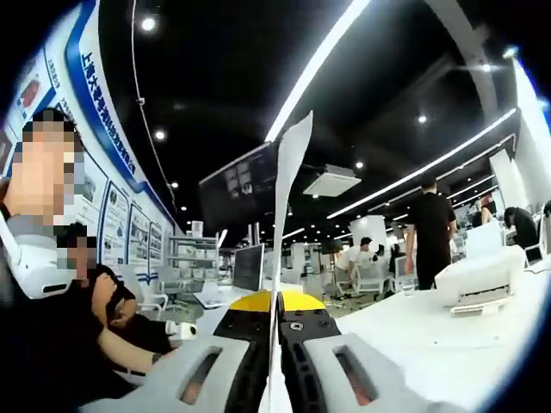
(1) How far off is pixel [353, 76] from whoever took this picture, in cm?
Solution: Pixel [353, 76] sits about 154.9 cm away.
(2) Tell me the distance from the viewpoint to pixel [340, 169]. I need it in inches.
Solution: Depth: 123.8 in.
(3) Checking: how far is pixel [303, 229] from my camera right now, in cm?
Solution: About 526.2 cm from the camera.
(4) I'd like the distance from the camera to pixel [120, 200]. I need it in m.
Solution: It's roughly 1.725 m from the lens.
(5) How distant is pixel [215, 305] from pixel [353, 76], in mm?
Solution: Estimated: 2422 mm.
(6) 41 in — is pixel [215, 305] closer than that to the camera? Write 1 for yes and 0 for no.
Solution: 1
